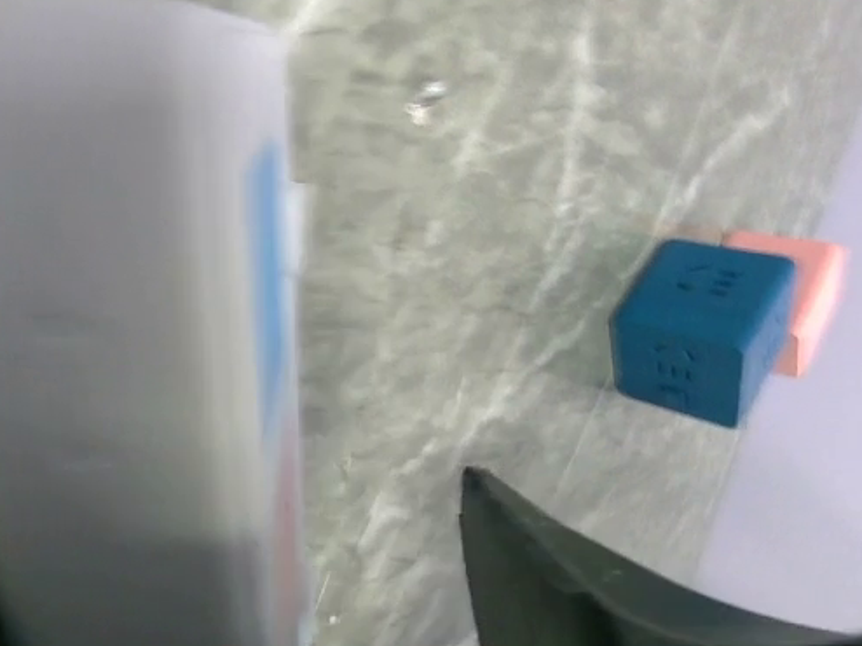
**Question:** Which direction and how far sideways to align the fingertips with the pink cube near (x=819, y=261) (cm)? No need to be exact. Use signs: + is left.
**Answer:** -27

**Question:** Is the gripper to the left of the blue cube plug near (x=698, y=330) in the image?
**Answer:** Yes

